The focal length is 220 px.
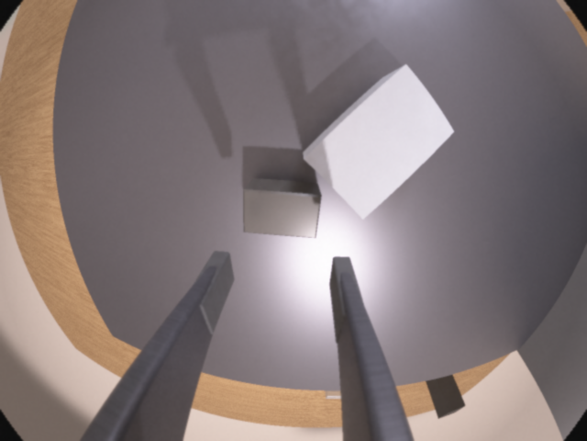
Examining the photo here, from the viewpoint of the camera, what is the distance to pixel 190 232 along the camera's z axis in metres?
0.19

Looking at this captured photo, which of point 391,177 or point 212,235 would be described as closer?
point 391,177

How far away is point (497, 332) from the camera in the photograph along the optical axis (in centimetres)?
26.6

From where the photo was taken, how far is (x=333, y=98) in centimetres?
14.0

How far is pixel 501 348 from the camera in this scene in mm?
306

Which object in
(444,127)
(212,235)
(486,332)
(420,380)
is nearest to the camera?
(444,127)

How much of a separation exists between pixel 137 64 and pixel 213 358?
0.39 meters

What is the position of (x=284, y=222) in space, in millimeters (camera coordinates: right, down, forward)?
(-6, 2, 142)

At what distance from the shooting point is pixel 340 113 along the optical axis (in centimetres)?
14.4

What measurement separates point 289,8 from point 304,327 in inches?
12.34

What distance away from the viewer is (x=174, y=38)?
11.7cm

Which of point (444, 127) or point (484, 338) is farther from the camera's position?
point (484, 338)

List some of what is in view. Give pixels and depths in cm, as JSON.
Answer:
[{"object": "block", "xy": [282, 208], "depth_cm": 13.8}]

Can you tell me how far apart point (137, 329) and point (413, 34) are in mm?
520

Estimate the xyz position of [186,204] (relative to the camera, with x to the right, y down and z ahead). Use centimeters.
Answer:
(-9.5, -1.4, 17.7)

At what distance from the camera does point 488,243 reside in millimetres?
183

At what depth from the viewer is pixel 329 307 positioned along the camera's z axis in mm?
219

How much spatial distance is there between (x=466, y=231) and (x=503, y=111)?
13.6 cm
